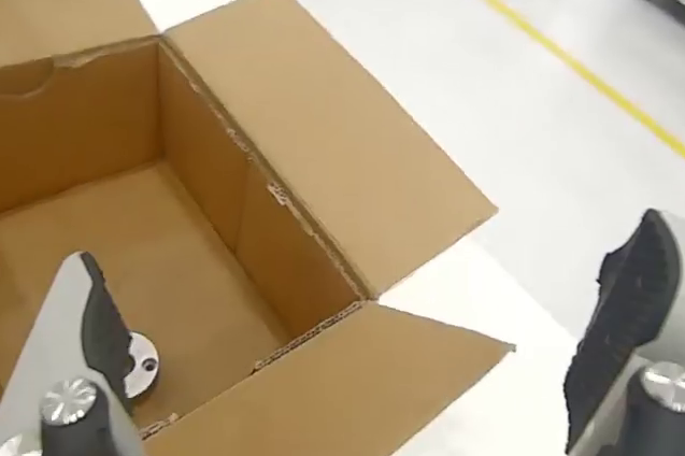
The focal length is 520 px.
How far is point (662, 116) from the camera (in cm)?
227.1
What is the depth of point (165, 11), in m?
0.69
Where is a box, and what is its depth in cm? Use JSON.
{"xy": [32, 150], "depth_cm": 44.2}
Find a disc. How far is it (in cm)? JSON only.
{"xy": [143, 361], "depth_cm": 40.9}
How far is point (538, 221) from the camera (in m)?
1.62
